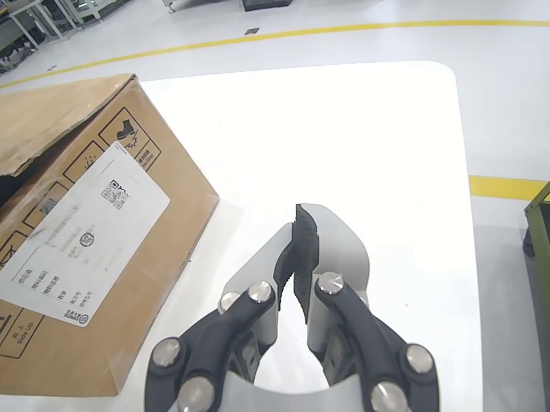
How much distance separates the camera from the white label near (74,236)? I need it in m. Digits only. 0.181
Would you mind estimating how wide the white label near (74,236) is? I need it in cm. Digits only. 7.4
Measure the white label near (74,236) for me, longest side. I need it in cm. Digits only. 13.2
